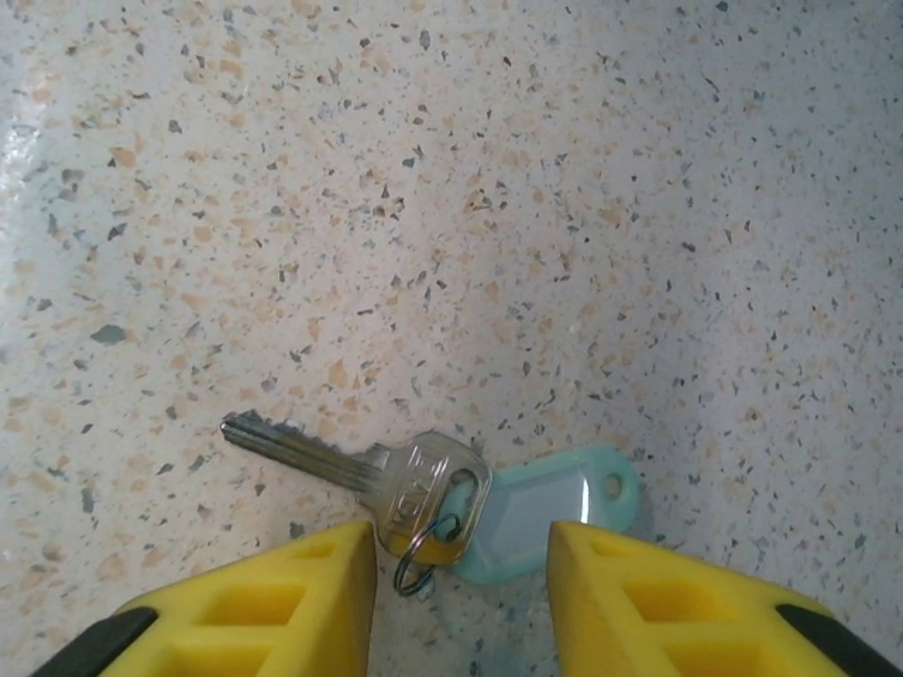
Operator: Which object has less sideways clearance from the picture's right border, the silver key at (361,464) or the pale green plastic tag at (559,505)?
Robot: the pale green plastic tag
Operator: Packing a shelf left to right in the order shown in the photo, does the silver key at (361,464) go in after or before the pale green plastic tag at (559,505)?
Robot: before
